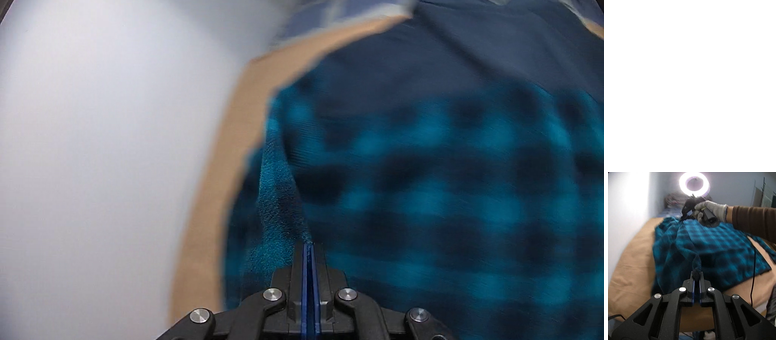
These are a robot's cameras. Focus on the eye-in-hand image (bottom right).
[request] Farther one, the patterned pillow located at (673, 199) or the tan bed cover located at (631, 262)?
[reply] patterned pillow
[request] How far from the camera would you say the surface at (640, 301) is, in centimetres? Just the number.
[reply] 14.7
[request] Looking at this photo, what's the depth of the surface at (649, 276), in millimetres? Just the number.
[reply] 207
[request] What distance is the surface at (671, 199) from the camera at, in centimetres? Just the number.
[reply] 94.2
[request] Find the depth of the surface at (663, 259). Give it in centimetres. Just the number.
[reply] 22.5
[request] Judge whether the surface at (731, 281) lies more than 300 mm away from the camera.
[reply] no
